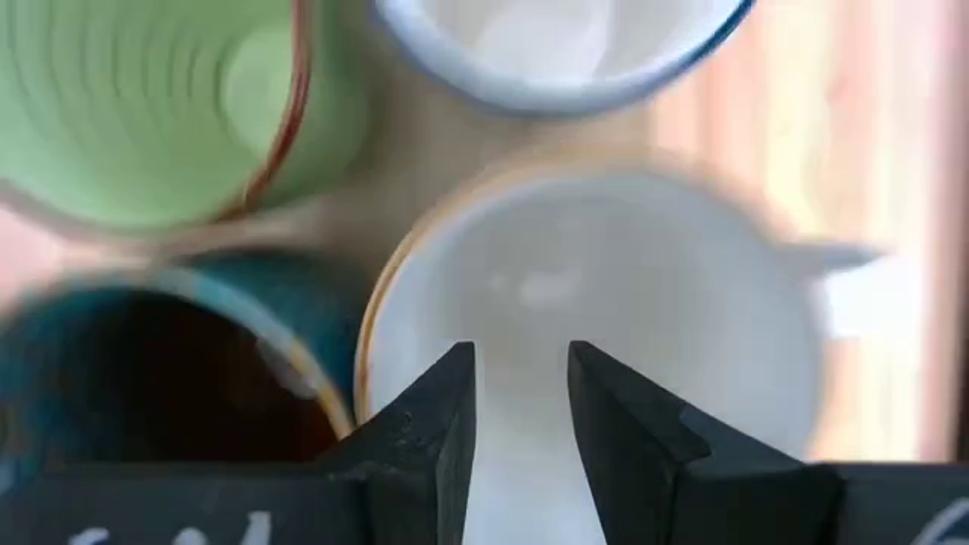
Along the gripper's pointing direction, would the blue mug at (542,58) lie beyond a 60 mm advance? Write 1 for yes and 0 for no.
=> 1
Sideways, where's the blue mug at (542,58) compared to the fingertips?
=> right by 16 mm
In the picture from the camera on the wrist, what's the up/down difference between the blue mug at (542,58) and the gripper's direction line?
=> up by 69 mm
